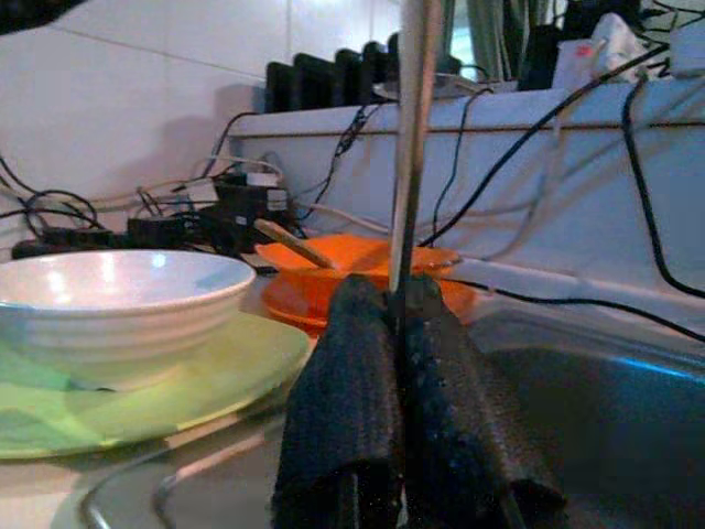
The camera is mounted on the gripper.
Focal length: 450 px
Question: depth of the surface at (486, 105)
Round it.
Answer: Around 49 cm

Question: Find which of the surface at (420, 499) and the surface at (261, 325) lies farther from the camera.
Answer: The surface at (261, 325)

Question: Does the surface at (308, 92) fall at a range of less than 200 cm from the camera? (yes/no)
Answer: Yes

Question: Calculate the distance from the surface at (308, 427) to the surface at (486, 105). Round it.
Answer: Around 50 cm

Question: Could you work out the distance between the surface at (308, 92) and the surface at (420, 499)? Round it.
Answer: Around 79 cm

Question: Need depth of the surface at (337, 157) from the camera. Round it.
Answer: Around 68 cm

